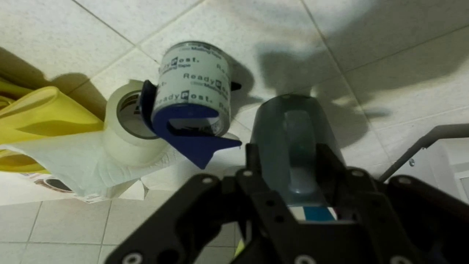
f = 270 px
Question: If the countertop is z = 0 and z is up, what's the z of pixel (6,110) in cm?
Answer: 3.6 centimetres

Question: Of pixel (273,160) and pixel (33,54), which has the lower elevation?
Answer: pixel (33,54)

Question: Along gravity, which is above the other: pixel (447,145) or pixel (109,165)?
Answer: pixel (109,165)

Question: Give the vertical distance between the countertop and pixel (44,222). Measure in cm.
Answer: 6.2 centimetres

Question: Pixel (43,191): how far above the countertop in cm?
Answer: 2.2 centimetres

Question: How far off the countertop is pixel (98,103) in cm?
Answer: 0.0 centimetres

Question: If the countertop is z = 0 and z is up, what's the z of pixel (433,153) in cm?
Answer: 2.9 centimetres

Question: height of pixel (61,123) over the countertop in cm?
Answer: 2.9 centimetres

